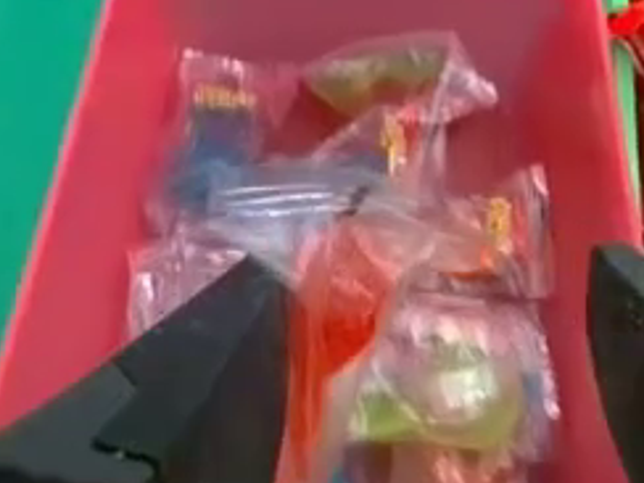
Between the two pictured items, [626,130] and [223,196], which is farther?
[223,196]

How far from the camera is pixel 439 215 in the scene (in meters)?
0.240

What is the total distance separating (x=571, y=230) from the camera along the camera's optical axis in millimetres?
219

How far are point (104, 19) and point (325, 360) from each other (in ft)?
0.329

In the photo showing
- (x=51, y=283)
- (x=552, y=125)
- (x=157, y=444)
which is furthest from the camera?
(x=552, y=125)

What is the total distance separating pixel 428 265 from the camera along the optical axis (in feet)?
0.778

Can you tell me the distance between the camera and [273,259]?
0.774 feet

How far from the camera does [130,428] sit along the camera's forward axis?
0.214 feet

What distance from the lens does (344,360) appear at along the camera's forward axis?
0.720 feet

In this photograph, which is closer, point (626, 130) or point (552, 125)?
point (626, 130)

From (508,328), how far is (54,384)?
0.365ft

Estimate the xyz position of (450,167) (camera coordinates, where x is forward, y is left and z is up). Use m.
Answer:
(0.260, -0.039, 0.023)

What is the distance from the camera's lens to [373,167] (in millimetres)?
240

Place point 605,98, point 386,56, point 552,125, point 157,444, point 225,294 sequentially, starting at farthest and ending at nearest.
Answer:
point 386,56
point 552,125
point 605,98
point 225,294
point 157,444

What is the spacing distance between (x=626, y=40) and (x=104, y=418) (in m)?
0.191

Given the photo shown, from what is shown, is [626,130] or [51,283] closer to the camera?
[51,283]

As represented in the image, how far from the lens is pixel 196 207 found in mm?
246

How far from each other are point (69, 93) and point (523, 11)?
5.83 inches

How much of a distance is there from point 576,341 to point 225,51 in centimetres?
14.4

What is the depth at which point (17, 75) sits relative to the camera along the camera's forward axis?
0.285 m

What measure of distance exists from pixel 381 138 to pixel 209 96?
5.9 cm

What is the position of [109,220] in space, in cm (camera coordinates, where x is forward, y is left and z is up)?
(21.4, 5.2, 0.6)

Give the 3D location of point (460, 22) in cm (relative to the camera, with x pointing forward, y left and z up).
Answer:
(26.4, -4.4, 6.9)
